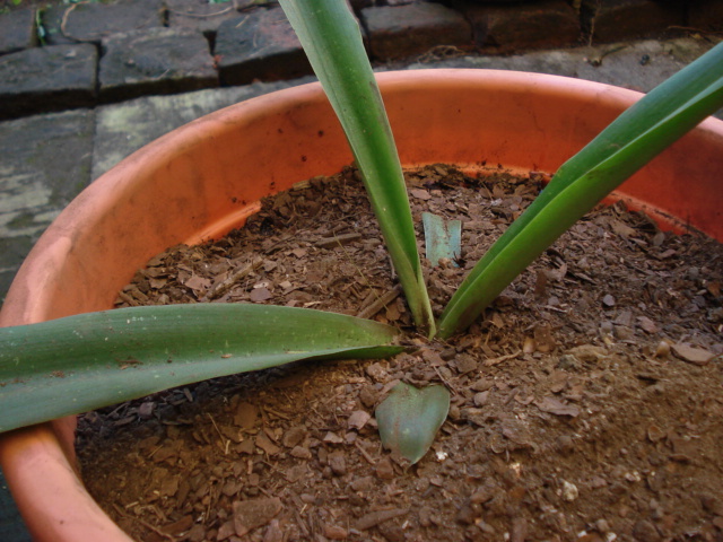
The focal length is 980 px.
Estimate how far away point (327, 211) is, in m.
0.747
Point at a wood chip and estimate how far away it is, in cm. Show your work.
Pixel: (379, 518)
Endpoints: (355, 525), (408, 509)
Span in the image = √((408 - 355)² + (525 - 509)²) = 55 px
True span ≈ 2.9 cm
Distance from the camera = focal length × true span / span in the image = 980 × 2.9 / 55 = 51.7 cm
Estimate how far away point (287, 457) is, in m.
0.556
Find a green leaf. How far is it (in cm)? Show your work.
Pixel: (411, 419)
Endpoints: (391, 449), (435, 385)
Span in the image = √((435 - 391)² + (449 - 385)²) = 78 px
True span ≈ 4.4 cm
Distance from the camera = focal length × true span / span in the image = 980 × 4.4 / 78 = 55.3 cm
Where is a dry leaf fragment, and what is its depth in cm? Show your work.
Pixel: (557, 407)
Endpoints: (536, 402), (578, 412)
Span in the image = √((578 - 536)² + (412 - 402)²) = 43 px
True span ≈ 2.5 cm
Distance from the camera = focal length × true span / span in the image = 980 × 2.5 / 43 = 57.0 cm
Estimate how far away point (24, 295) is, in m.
0.582
